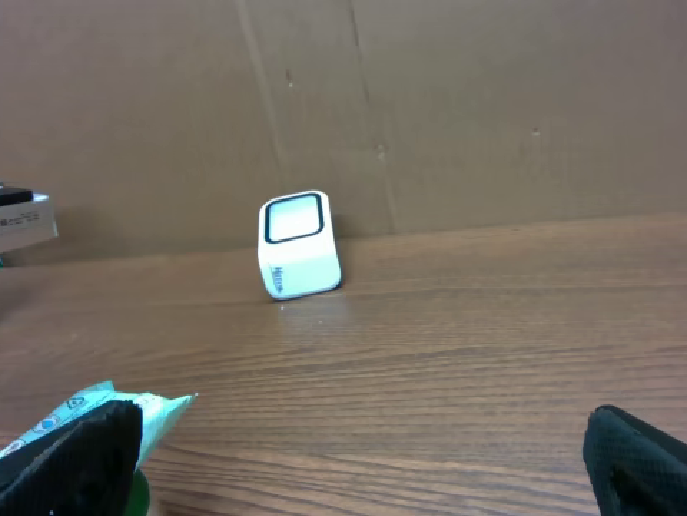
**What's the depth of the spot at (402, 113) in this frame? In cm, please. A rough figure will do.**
The camera is 57 cm from the spot at (402, 113).

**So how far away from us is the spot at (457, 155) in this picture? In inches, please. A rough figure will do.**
Maybe 23 in.

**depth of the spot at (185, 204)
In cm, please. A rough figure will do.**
It's 75 cm away.

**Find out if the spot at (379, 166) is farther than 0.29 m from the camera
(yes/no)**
Yes

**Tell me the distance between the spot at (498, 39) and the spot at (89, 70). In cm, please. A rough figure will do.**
It's about 57 cm.

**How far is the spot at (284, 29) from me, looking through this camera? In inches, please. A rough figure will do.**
The depth is 23 in.

